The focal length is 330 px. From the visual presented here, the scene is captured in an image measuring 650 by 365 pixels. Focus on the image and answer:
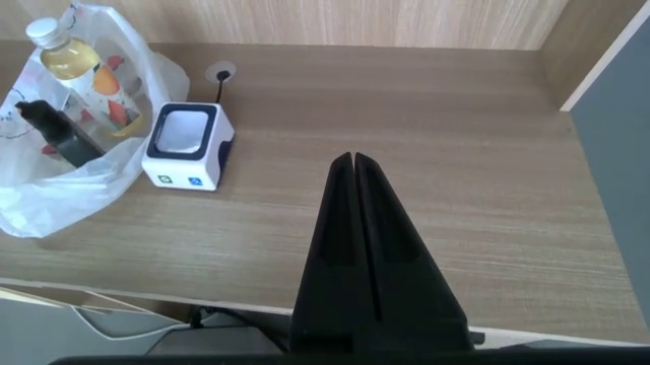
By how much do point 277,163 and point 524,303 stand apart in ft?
1.221

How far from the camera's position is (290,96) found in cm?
57.9

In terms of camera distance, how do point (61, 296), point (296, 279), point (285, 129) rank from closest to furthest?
point (296, 279)
point (285, 129)
point (61, 296)

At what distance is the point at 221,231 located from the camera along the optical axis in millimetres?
447

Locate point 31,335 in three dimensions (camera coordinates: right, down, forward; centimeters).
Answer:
(-94.1, 49.5, 106.0)

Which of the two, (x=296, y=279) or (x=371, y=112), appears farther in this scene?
(x=371, y=112)

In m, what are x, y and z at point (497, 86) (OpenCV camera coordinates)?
(0.301, -0.166, 0.576)

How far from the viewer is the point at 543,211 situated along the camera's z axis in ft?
1.492

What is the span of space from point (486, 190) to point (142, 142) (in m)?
0.493

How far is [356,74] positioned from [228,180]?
0.303m

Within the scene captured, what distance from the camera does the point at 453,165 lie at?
0.494 metres

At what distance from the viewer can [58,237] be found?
1.479 ft

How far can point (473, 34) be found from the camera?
58.0 cm

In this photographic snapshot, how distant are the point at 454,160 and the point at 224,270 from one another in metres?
0.361

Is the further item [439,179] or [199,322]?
[199,322]

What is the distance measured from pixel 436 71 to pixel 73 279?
644 mm

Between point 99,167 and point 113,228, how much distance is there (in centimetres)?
8.9

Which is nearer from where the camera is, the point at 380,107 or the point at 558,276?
the point at 558,276

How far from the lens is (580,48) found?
495 mm

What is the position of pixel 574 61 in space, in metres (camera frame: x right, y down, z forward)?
(0.387, -0.187, 0.511)

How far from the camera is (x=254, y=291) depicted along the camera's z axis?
404 millimetres

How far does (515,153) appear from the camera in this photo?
1.654ft

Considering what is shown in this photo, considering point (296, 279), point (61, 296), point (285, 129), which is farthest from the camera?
point (61, 296)
